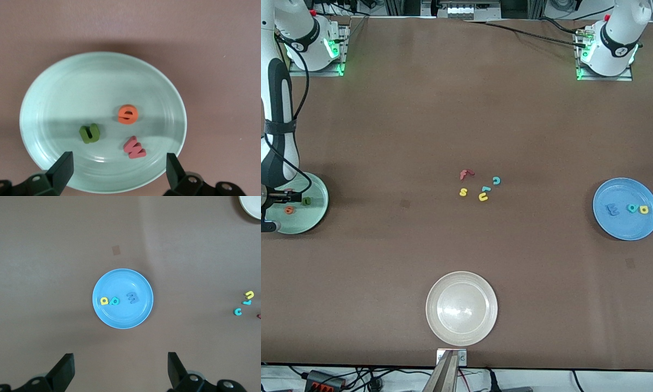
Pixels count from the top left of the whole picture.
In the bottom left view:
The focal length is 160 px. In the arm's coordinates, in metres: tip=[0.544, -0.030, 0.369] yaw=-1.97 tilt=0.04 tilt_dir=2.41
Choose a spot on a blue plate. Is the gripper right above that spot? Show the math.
Blue plate: at (122, 318)
Spot straight below the gripper: (129, 300)
Error right in the picture ≈ -0.028 m
Error up in the picture ≈ -0.061 m
Picture right, in the arm's axes = (cos(yaw), sin(yaw)) = (cos(-1.97), sin(-1.97)) = (-0.389, -0.921)
Picture up, in the arm's axes = (-sin(yaw), cos(yaw)) = (0.921, -0.389)
Move = error right × picture right + error up × picture up = -0.028 × (-0.389, -0.921) + (-0.061) × (0.921, -0.389) = (-0.045, 0.050) m
Target = tip + move = (0.544, -0.030) + (-0.045, 0.050) = (0.499, 0.020) m
Distance to move = √((-0.045)² + 0.050²) = 0.067 m
Lined up (within 0.02 m)? 0.067 ≥ 0.02, so no
